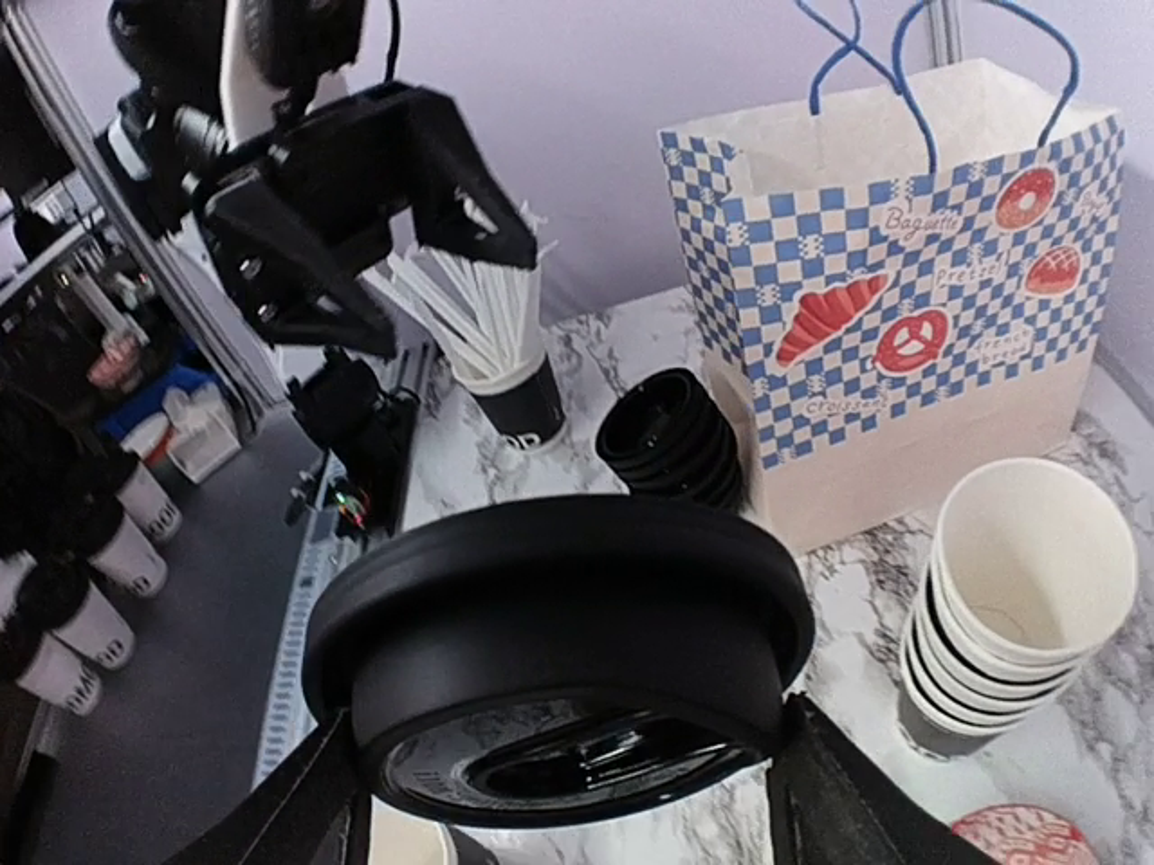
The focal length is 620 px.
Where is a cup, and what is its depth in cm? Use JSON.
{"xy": [518, 400], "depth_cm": 54.9}
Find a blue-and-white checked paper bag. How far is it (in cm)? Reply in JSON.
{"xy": [868, 395], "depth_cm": 34.3}
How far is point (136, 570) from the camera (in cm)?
62.2
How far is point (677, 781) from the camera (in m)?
0.096
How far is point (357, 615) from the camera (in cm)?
7.3
